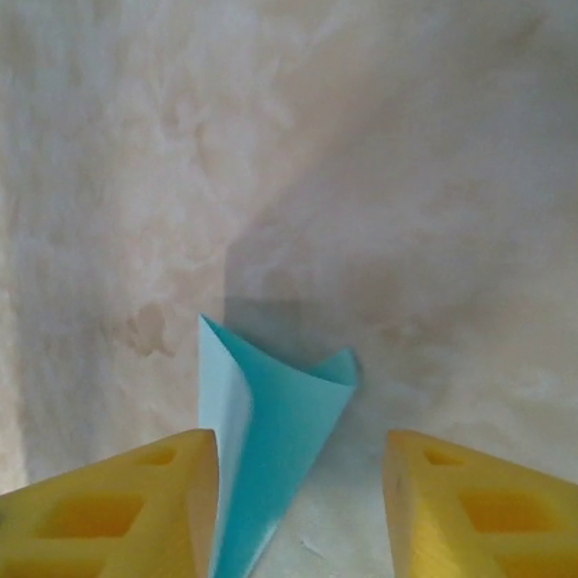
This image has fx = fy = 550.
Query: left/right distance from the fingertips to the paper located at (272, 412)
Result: left by 0.4 inches
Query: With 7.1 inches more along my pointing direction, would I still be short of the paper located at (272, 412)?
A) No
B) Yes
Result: A) No
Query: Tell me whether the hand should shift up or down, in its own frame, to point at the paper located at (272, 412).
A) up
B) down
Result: B) down
